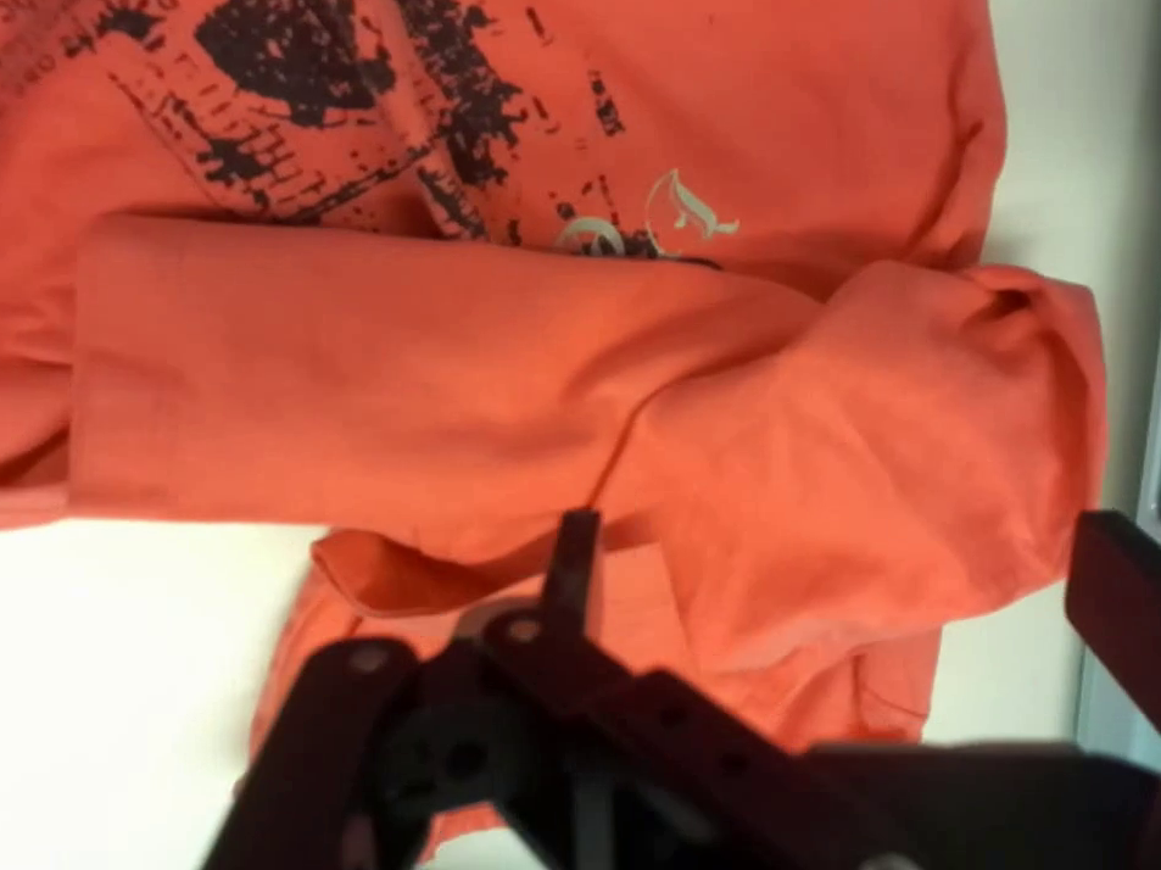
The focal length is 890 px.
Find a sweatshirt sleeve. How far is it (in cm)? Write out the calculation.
Position in the image: (418, 390)
Opposite edges: (70, 423), (1099, 481)
Size in the image = √((1099 − 70)² + (481 − 423)²) = 1031 px
Physical size ≈ 27.5 cm
Distance from the camera = focal length × physical size / size in the image = 890 × 27.5 / 1031 = 23.7 cm
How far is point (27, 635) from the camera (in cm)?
26.0
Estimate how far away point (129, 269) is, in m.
0.209
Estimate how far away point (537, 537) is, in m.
0.267
